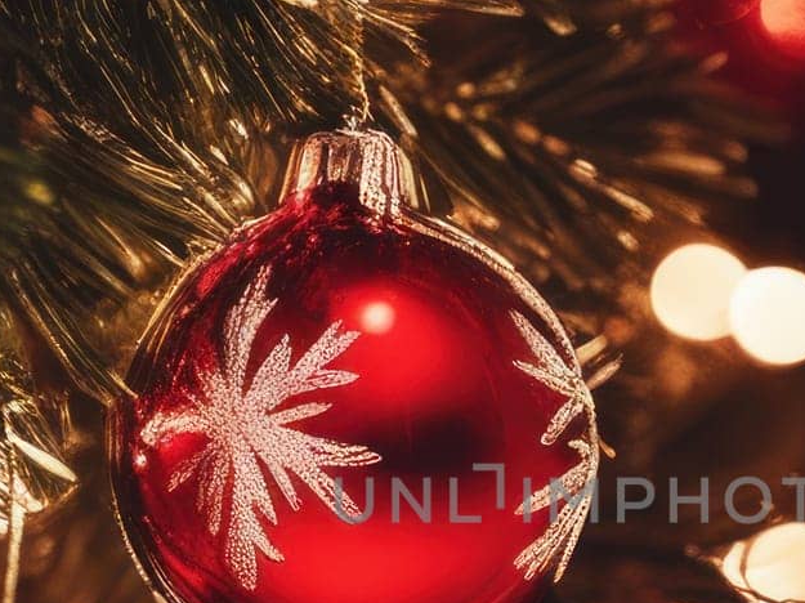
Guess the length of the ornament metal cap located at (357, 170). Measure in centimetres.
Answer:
about 2.0 centimetres
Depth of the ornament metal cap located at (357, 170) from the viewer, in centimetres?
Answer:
about 35.3 centimetres
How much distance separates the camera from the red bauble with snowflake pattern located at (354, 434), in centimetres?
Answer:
about 33.0 centimetres
